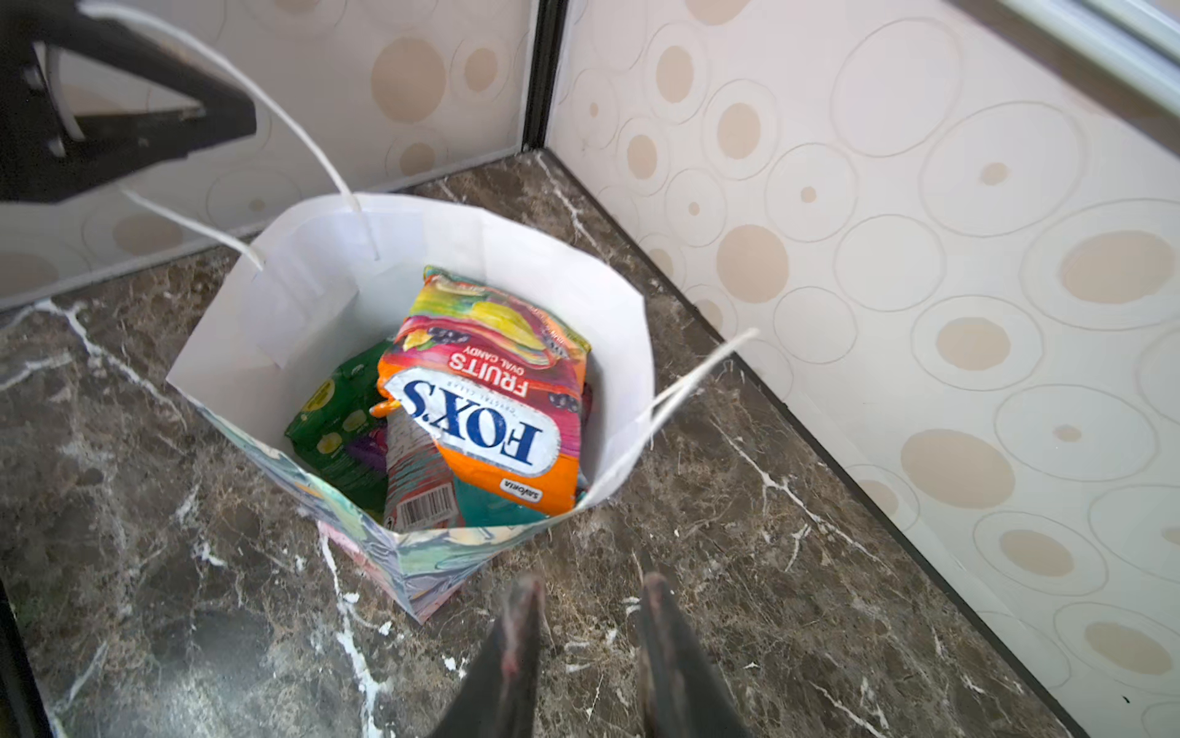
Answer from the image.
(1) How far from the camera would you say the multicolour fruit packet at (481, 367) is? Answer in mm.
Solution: 228
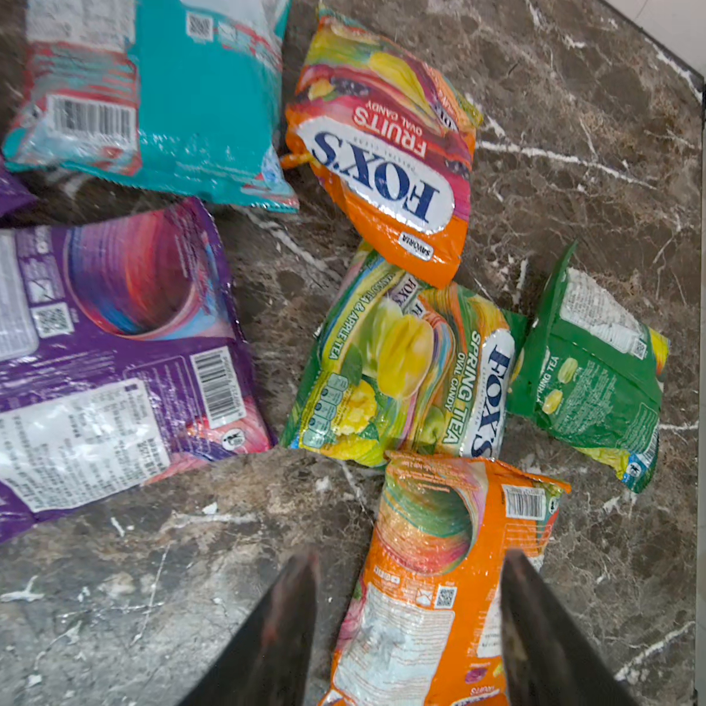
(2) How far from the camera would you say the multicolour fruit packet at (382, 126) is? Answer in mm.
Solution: 224
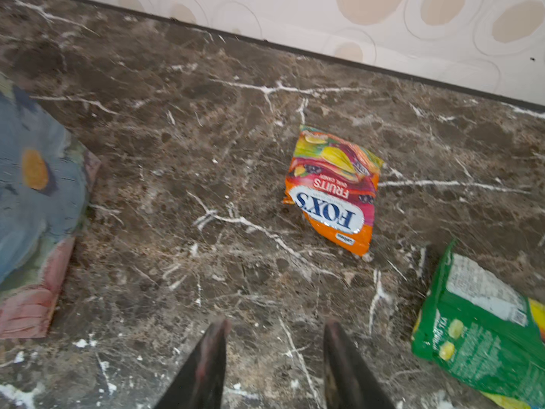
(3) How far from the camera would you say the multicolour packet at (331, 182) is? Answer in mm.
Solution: 321
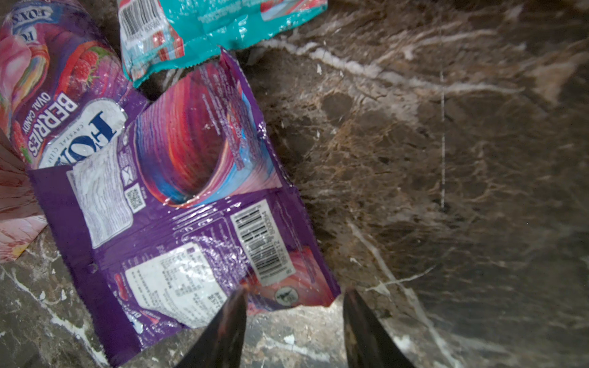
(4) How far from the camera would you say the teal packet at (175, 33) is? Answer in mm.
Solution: 108
